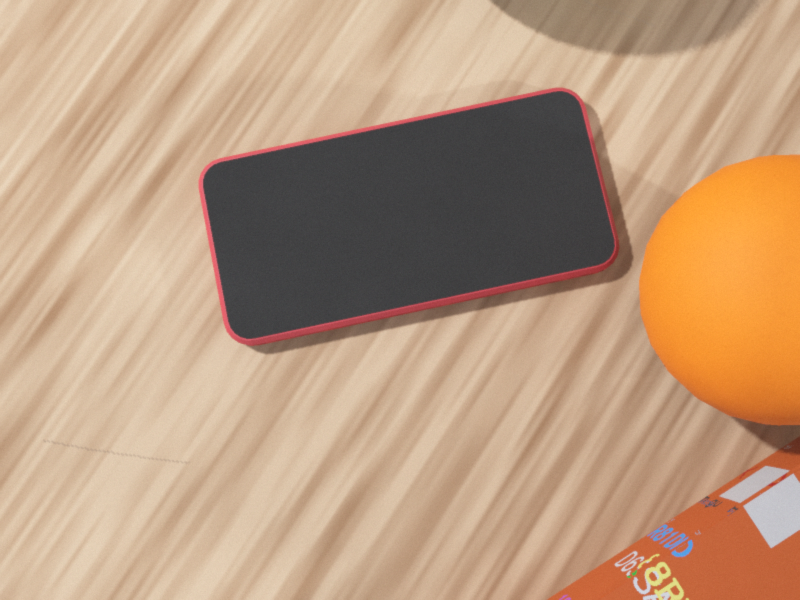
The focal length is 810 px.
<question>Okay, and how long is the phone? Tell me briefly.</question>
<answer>Roughly 14.2 cm at its longest.</answer>
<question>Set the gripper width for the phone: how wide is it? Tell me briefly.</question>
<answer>roughly 6.8 cm</answer>
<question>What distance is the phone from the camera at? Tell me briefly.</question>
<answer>That's 28.6 cm.</answer>
